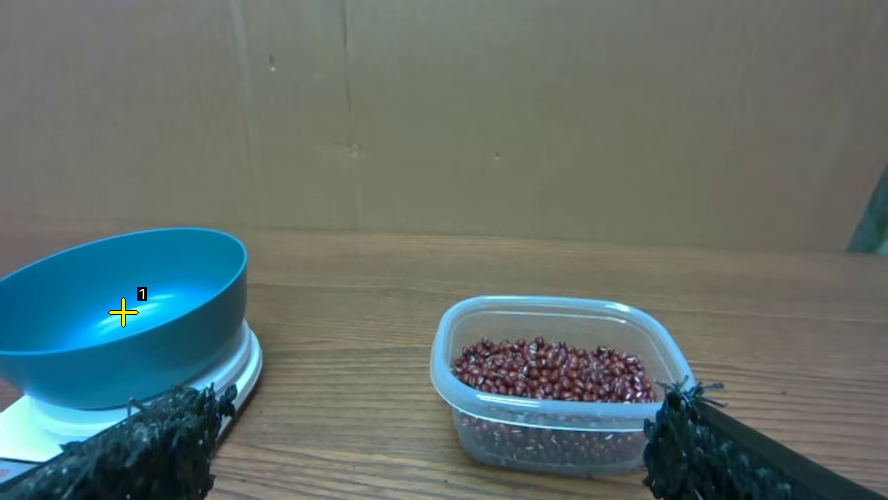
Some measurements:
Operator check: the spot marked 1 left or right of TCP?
Compared with the jaws, the spot marked 1 is off to the left.

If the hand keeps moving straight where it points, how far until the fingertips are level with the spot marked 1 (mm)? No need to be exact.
The approach depth from the fingertips to the spot marked 1 is about 244 mm.

